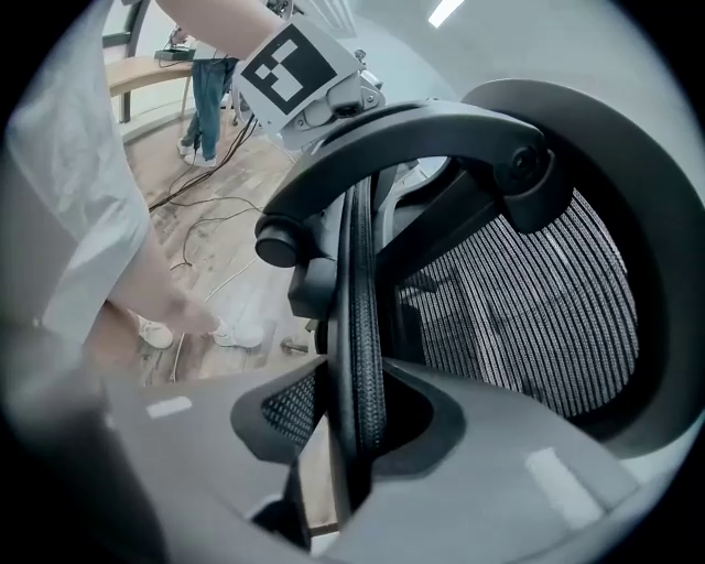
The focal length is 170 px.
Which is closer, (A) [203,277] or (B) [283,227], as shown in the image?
(B) [283,227]

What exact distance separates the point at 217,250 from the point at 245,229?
0.859 ft

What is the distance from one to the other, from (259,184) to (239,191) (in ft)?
0.731

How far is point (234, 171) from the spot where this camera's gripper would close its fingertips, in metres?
1.828

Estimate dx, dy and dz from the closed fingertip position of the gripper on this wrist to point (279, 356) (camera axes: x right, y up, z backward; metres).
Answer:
(-0.423, -0.418, -0.771)

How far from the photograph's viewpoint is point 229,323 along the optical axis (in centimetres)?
78.4

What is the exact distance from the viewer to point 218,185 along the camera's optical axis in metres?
1.035

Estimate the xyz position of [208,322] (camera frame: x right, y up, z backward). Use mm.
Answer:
(-773, -247, -713)

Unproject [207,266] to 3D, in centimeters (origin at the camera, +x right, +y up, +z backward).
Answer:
(-87.3, 6.3, -81.5)

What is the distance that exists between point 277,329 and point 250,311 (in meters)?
0.195

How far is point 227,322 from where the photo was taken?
779 millimetres

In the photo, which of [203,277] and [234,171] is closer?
[203,277]

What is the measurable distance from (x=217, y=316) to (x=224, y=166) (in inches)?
53.05

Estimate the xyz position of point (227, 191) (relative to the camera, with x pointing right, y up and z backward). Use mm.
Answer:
(-1015, 696, -1075)

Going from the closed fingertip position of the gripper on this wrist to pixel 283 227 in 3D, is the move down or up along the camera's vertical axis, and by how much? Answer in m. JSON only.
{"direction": "up", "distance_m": 0.087}

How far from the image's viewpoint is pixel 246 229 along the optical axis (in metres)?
1.068

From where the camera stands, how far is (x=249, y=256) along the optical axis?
3.329 feet

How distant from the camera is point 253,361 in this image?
780 millimetres

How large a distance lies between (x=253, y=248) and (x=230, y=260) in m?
0.185

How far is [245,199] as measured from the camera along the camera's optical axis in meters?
1.153

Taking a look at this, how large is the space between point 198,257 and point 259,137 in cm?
186.0

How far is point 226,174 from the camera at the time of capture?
1.115 m

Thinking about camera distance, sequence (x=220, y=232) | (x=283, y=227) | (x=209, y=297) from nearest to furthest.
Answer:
(x=283, y=227) < (x=209, y=297) < (x=220, y=232)

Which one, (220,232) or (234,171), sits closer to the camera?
(220,232)

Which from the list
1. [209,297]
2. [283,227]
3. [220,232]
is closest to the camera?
[283,227]

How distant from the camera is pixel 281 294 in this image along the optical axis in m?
1.051
